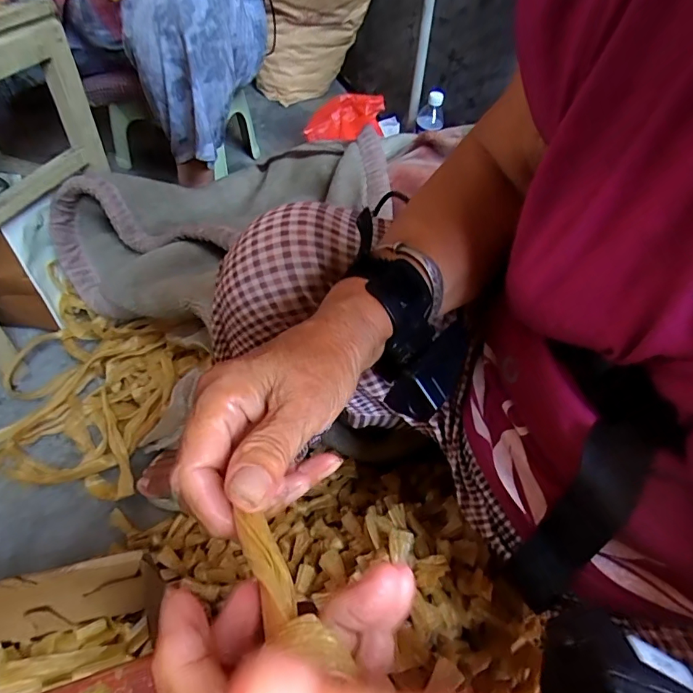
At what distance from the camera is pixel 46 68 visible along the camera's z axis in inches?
25.65

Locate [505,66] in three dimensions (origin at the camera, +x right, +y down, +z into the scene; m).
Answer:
(0.372, -0.652, 1.091)

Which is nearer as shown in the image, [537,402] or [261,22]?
[537,402]

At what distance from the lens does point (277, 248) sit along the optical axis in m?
0.309

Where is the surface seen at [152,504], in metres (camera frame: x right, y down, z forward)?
(-0.261, 0.212, 0.630)

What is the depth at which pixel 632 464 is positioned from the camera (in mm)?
242

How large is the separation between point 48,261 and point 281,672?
0.858m

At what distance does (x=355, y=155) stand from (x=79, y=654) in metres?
0.798

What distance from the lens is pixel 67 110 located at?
703 millimetres

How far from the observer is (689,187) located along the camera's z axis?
175 millimetres

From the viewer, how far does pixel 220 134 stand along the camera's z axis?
859 mm

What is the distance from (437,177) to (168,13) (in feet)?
1.850

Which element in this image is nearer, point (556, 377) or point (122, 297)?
point (556, 377)

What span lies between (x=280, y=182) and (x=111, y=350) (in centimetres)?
44.1

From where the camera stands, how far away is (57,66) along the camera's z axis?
25.99 inches

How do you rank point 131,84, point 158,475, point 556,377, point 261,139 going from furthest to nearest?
point 261,139
point 131,84
point 158,475
point 556,377

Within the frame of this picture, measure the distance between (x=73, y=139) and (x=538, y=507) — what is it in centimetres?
81.6

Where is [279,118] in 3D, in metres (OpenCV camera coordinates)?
(-0.210, -0.717, 1.468)

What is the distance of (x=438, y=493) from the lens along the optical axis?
0.573m

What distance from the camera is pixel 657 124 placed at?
175 millimetres

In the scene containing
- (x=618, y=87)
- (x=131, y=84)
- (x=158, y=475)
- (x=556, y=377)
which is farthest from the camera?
(x=131, y=84)

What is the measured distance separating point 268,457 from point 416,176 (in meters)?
0.723

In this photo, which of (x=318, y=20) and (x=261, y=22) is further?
(x=318, y=20)
